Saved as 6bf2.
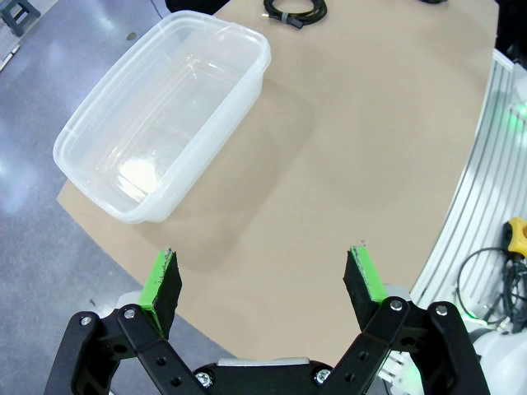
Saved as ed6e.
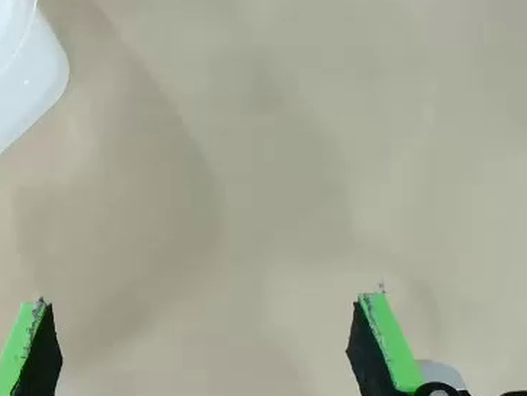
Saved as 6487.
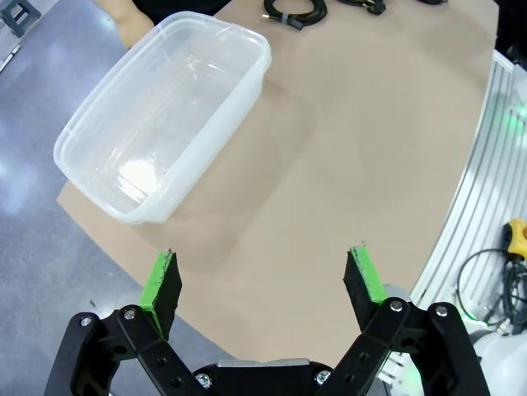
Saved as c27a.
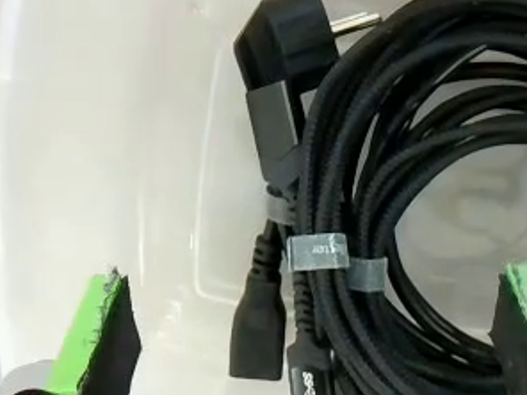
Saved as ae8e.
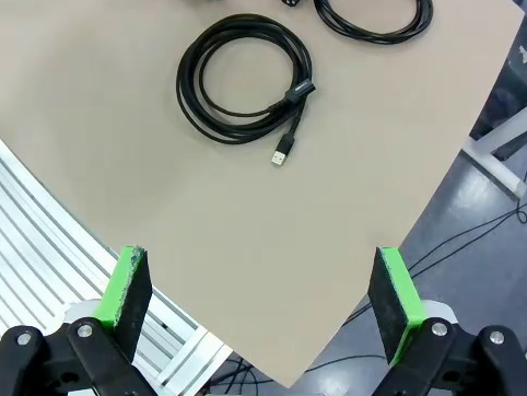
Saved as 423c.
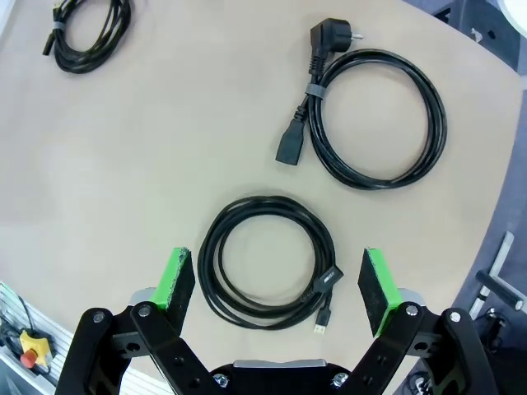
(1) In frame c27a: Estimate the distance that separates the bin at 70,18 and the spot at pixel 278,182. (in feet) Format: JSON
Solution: {"estimate_ft": 0.3}
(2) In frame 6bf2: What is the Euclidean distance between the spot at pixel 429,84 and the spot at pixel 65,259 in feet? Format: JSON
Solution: {"estimate_ft": 5.7}
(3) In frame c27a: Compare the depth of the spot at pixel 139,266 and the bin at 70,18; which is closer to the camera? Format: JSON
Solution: {"estimate": "bin at 70,18"}
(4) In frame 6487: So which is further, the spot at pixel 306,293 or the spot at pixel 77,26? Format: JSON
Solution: {"estimate": "spot at pixel 77,26"}
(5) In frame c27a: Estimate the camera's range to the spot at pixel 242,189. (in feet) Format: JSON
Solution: {"estimate_ft": 0.9}
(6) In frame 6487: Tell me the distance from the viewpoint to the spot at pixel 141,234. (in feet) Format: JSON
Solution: {"estimate_ft": 1.5}
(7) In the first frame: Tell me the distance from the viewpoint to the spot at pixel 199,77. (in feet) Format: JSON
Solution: {"estimate_ft": 1.7}
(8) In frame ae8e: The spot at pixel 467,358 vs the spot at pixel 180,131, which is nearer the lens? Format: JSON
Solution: {"estimate": "spot at pixel 467,358"}
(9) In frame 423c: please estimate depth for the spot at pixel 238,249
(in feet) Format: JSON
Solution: {"estimate_ft": 1.1}
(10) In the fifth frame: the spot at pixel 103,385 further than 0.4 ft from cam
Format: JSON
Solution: {"estimate": false}
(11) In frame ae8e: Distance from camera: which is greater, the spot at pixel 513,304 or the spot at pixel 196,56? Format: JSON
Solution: {"estimate": "spot at pixel 513,304"}
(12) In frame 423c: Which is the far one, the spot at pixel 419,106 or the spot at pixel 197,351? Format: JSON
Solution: {"estimate": "spot at pixel 197,351"}
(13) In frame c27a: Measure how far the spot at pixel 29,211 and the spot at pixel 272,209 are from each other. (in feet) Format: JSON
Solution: {"estimate_ft": 0.3}
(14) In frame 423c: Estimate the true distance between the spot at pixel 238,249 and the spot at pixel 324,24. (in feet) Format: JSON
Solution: {"estimate_ft": 0.9}
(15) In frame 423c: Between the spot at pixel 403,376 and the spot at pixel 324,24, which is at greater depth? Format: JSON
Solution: {"estimate": "spot at pixel 403,376"}
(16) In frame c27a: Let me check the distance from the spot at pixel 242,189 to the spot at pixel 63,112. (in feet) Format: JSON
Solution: {"estimate_ft": 0.3}
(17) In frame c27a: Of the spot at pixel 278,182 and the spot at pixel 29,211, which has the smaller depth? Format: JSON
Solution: {"estimate": "spot at pixel 29,211"}
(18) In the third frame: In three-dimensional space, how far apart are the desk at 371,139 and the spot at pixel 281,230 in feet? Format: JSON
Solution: {"estimate_ft": 0.7}
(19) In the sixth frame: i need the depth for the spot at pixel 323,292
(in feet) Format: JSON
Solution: {"estimate_ft": 1.0}
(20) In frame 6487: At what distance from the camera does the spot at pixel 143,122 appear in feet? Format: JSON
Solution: {"estimate_ft": 1.6}
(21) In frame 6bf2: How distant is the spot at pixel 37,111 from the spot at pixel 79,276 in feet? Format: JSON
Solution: {"estimate_ft": 4.1}
